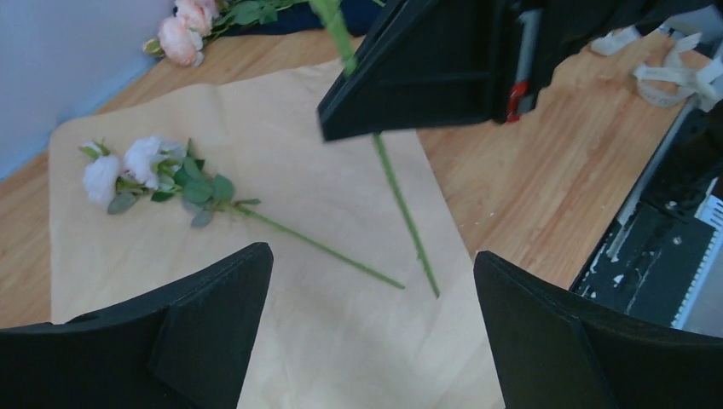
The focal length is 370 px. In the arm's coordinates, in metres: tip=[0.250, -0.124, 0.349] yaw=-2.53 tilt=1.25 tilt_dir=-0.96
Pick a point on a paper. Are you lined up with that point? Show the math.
Paper: pixel (367, 345)
Going straight down, the gripper lands at: (370, 322)
Error right in the image ≈ -0.002 m
Error up in the image ≈ -0.028 m
Image right, in the arm's axes = (cos(yaw), sin(yaw)) = (cos(-2.53), sin(-2.53)) = (-0.819, -0.574)
Image up, in the arm's axes = (-sin(yaw), cos(yaw)) = (0.574, -0.819)
Move = error right * image right + error up * image up = -0.002 * (-0.819, -0.574) + (-0.028) * (0.574, -0.819) = (-0.014, 0.024) m
Target = tip + move = (0.250, -0.124) + (-0.014, 0.024) = (0.236, -0.100) m
Distance to move = sqrt((-0.014)^2 + 0.024^2) = 0.028 m
Lined up (within 0.02 m)? 0.028 >= 0.02, so no
